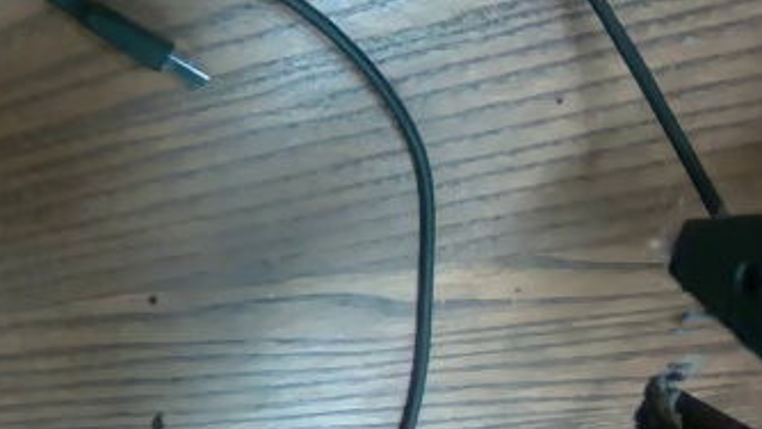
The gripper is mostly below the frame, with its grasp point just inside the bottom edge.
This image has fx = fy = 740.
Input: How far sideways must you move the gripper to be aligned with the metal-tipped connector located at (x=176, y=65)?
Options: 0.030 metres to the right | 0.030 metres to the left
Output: 0.030 metres to the left
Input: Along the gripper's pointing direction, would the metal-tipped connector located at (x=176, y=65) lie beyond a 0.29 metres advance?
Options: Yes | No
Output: No
